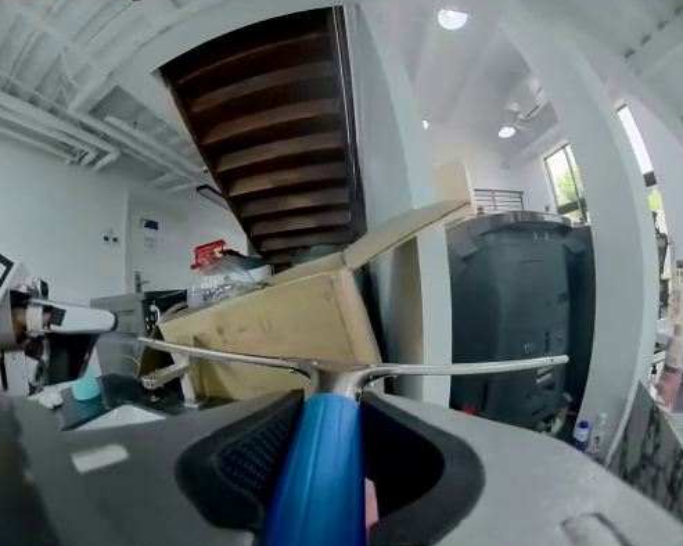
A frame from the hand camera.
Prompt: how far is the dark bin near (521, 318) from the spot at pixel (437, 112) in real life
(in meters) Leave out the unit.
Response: 6.01

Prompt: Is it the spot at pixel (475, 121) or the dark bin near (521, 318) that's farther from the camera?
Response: spot at pixel (475, 121)

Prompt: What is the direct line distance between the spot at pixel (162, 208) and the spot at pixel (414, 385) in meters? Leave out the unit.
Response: 3.36

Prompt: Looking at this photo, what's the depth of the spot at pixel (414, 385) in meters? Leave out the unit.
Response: 0.66

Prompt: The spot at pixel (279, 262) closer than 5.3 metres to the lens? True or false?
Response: True.

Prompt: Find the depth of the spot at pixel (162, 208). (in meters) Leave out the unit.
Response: 2.26

